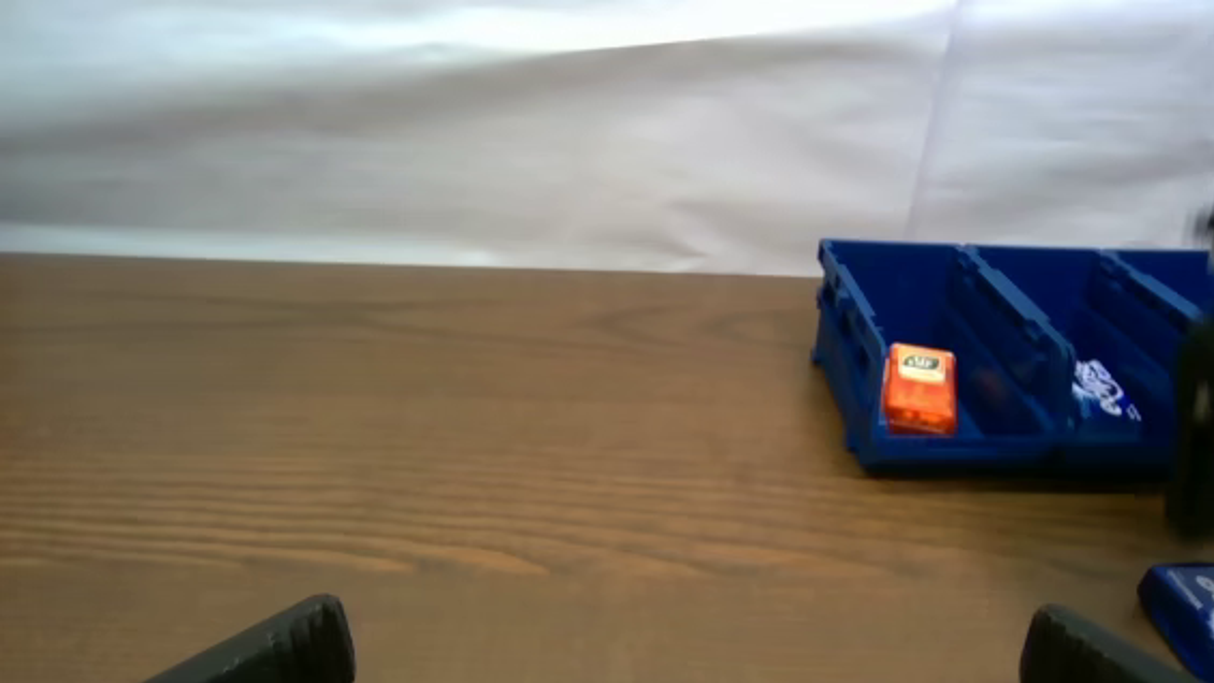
Question: To move the orange candy @ (920, 387) toward the middle of the image, do I slide it right or left?
Answer: left

Question: Reading the image from left to right, which do you come to first, the orange candy @ (920, 387) or the blue gum pack @ (1103, 387)?
Answer: the orange candy

Question: To keep a napkin apart from the blue gum pack @ (1103, 387), which side of the photo, right or left, should it be placed on?
Answer: left

